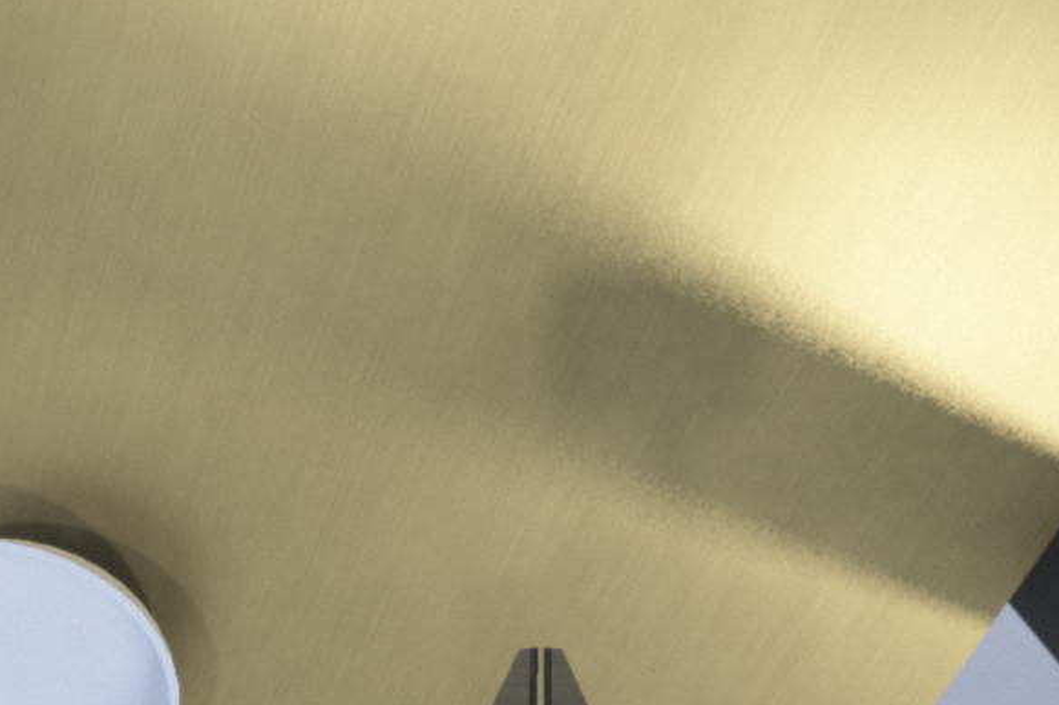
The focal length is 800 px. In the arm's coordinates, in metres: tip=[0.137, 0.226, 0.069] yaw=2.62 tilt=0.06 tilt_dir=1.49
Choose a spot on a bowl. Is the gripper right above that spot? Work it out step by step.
Bowl: pixel (52, 632)
Going straight down, the gripper lands at: (534, 367)
Error right in the image ≈ -0.161 m
Error up in the image ≈ -0.094 m
Image right, in the arm's axes = (cos(yaw), sin(yaw)) = (cos(2.62), sin(2.62)) = (-0.867, 0.498)
Image up, in the arm's axes = (-sin(yaw), cos(yaw)) = (-0.498, -0.867)
Move = error right * image right + error up * image up = -0.161 * (-0.867, 0.498) + (-0.094) * (-0.498, -0.867) = (0.186, 0.001) m
New position = tip + move = (0.137, 0.226) + (0.186, 0.001) = (0.323, 0.227) m
Distance to move = sqrt(0.186^2 + 0.001^2) = 0.186 m
Lined up (within 0.02 m)? 0.186 >= 0.02, so no
